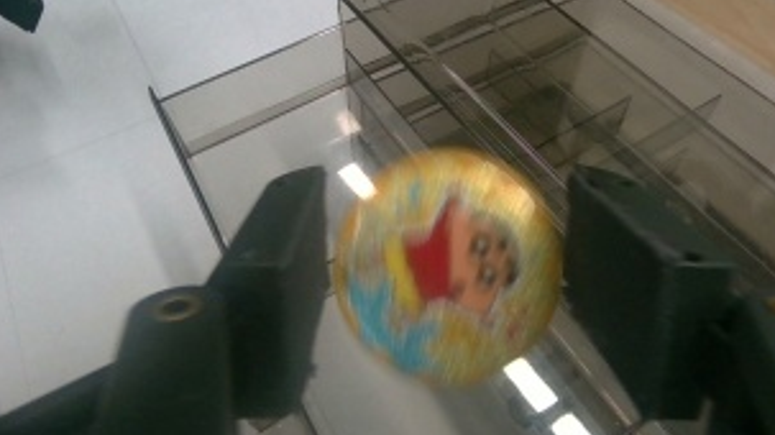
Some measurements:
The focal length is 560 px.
<question>What's the minimum gripper opening that fits around the round yellow glittery badge? Use a full sentence.</question>
<answer>The true width of the round yellow glittery badge is 1.3 inches.</answer>
<question>Looking at this photo, what's the depth of the round yellow glittery badge? Use a full sentence.</question>
<answer>The distance from the camera to the round yellow glittery badge is 3.4 inches.</answer>
